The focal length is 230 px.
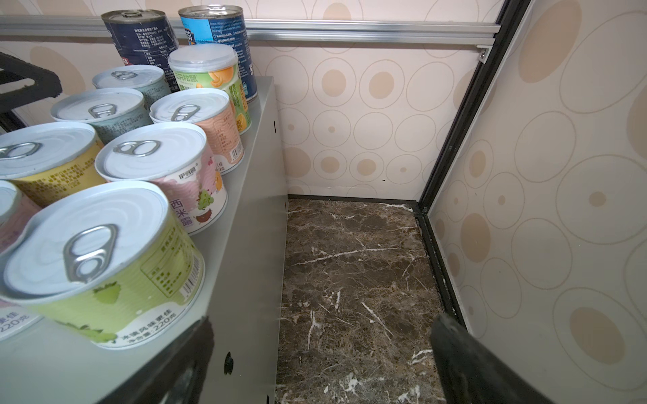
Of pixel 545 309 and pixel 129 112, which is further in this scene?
pixel 545 309

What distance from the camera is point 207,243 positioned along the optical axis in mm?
188

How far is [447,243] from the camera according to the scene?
0.640 metres

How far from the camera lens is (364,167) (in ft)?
2.261

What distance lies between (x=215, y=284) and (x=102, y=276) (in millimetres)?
73

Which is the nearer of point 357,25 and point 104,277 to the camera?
point 104,277

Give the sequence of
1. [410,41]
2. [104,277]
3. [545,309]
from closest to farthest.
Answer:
[104,277]
[545,309]
[410,41]

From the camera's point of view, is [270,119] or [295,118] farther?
[295,118]

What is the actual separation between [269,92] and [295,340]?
0.455m

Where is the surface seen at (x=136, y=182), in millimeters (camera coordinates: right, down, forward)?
(-120, -11, 144)

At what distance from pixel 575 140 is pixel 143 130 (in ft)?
1.700

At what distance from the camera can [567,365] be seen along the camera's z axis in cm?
31.2

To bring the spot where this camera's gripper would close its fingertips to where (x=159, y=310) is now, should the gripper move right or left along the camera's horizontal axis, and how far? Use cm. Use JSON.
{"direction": "left", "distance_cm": 9.6}

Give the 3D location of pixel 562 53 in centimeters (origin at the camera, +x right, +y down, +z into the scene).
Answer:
(35.8, -20.9, 33.8)

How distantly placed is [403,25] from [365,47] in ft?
0.267

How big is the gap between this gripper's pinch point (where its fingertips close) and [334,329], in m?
0.423

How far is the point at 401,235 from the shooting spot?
2.084 feet

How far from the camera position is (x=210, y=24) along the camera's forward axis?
0.291m

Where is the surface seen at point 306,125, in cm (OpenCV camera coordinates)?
(-4.7, -19.2, 61.0)

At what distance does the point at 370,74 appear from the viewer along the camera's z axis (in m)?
0.515

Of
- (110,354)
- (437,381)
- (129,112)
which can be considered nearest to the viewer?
(110,354)

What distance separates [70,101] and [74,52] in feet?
1.600

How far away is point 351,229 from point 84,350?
0.558m

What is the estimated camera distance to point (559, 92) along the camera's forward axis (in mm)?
339

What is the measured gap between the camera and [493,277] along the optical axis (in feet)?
1.508

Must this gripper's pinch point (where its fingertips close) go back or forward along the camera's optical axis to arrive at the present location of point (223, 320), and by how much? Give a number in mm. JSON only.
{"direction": "forward", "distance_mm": 83}

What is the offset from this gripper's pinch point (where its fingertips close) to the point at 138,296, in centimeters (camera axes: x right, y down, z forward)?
(-9.6, -0.4, 2.3)
